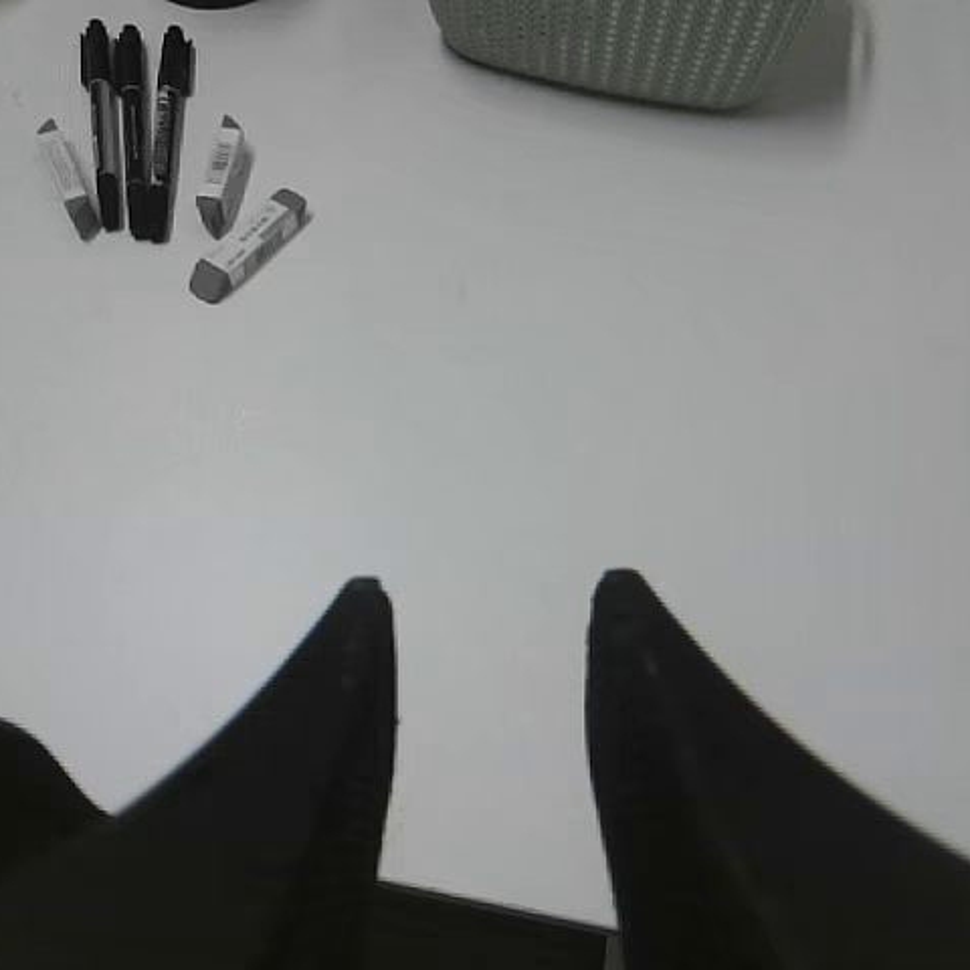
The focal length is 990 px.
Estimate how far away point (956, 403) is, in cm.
40.0
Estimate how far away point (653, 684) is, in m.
0.09
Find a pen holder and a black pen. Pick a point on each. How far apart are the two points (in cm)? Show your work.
Pen holder: at (675, 51), depth ≈ 45.3 cm
Black pen: at (95, 49), depth ≈ 47.3 cm
Gap across the image ≈ 27.1 cm
Depth gap = 47.3 − 45.3 = 2.0 cm
Straight-line distance = √(gap across the image² + depth gap²) = √(27.1² + 2.0²) = 27.2 cm
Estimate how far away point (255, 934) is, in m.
0.06
